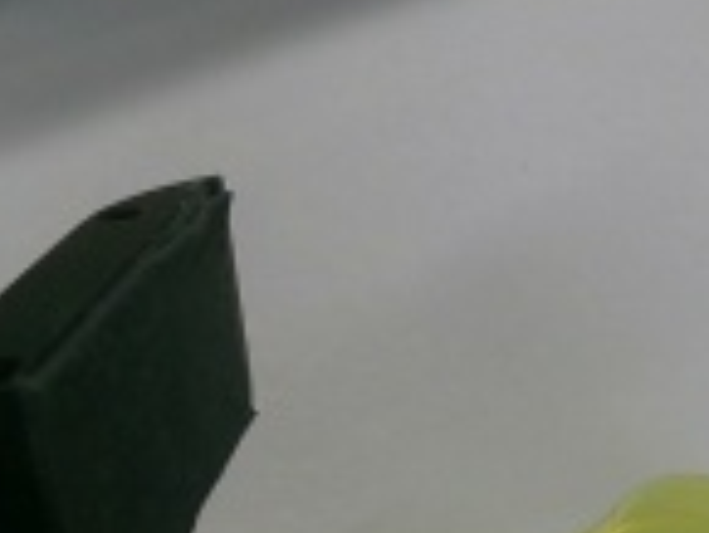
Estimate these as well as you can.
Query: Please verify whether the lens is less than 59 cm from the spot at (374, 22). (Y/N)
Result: Y.
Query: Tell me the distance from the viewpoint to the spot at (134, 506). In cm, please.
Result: The distance between the lens and the spot at (134, 506) is 8.9 cm.
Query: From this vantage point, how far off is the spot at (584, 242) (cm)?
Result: The spot at (584, 242) appears at a camera distance of 23.5 cm.
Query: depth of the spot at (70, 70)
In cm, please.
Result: In this image, the depth of the spot at (70, 70) is roughly 25.2 cm.
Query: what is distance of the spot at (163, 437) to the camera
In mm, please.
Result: Measured from the camera, the spot at (163, 437) is 94 mm away.
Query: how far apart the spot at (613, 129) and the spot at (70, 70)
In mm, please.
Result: Straight-line distance, the spot at (613, 129) to the spot at (70, 70): 125 mm.
